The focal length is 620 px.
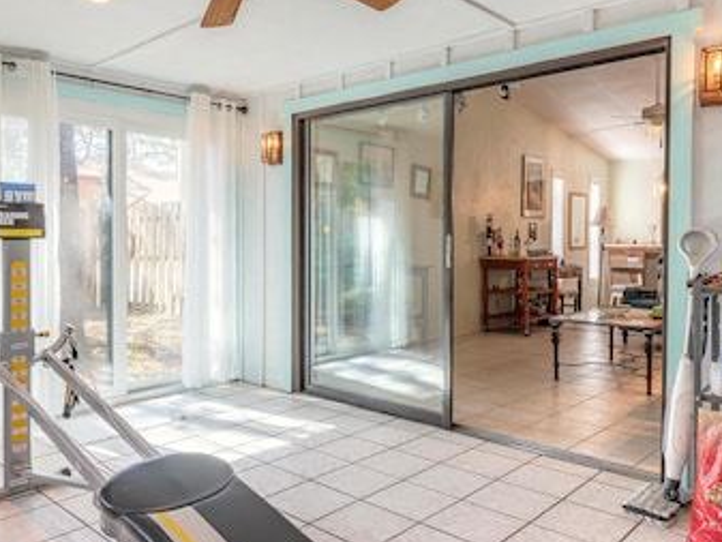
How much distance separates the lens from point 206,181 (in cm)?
475

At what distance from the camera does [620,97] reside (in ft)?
23.8

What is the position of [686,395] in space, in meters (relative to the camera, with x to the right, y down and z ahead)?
(1.43, 0.54, 2.85)

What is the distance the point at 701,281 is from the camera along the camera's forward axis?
2.77m

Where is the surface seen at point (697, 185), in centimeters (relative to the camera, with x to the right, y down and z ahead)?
(156, -41, 298)

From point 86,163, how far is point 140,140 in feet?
1.50

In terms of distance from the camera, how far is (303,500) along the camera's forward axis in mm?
2911

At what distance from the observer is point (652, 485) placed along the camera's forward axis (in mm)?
3077

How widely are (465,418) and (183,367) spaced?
2.22 metres

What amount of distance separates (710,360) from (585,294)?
287 inches

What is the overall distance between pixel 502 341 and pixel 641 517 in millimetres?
4590

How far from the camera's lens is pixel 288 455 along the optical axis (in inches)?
138

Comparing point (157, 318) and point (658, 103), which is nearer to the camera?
point (157, 318)

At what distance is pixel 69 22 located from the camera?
323cm

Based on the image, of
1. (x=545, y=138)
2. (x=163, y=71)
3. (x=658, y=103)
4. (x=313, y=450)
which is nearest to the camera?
(x=313, y=450)

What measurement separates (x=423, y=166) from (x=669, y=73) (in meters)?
1.66

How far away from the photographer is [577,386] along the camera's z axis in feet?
17.1

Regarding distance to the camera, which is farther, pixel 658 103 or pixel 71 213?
pixel 658 103

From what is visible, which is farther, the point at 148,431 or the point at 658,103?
the point at 658,103

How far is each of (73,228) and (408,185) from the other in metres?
2.39

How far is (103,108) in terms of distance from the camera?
4.26 meters

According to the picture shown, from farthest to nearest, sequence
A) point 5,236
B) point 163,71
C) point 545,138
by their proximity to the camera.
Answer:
point 545,138
point 163,71
point 5,236

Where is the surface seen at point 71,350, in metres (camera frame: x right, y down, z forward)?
(-1.46, 0.40, 3.01)
